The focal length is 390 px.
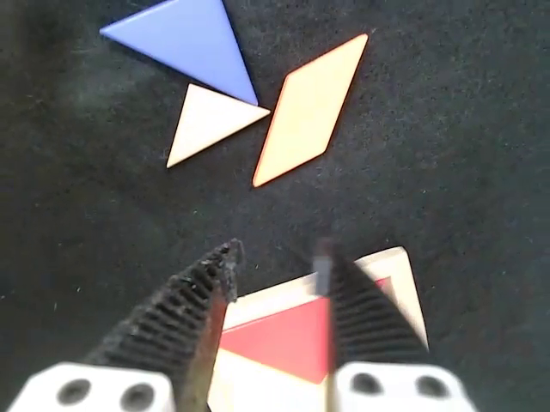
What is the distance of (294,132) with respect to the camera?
0.575 feet

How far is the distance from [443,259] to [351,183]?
0.221 feet

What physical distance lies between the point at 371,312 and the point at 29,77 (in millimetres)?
160

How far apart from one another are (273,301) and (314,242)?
0.038 m

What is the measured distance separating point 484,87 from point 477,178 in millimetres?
43

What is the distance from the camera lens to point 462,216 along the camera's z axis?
0.199 metres

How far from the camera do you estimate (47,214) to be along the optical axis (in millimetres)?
180

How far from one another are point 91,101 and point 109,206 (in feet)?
0.155

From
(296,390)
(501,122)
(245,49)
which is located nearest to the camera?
(245,49)

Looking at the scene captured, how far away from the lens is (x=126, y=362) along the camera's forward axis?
0.268 feet

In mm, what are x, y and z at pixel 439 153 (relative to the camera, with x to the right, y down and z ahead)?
(81, -23, 188)

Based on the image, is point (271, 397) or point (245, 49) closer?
point (245, 49)

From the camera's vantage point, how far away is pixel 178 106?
0.555 feet

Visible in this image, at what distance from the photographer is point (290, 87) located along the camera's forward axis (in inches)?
6.69

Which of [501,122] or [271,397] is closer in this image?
[501,122]

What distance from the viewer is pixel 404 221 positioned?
0.197 meters

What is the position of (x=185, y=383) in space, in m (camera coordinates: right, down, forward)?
(-0.017, 0.037, 0.080)

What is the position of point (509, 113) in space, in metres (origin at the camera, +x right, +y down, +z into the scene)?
(0.114, -0.041, 0.186)

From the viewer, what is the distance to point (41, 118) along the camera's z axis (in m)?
0.166

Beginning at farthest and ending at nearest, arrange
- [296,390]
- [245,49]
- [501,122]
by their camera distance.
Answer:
[296,390]
[501,122]
[245,49]

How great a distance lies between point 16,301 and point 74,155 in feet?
0.271

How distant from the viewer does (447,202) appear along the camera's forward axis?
19.6cm

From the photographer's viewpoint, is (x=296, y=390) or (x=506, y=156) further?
(x=296, y=390)
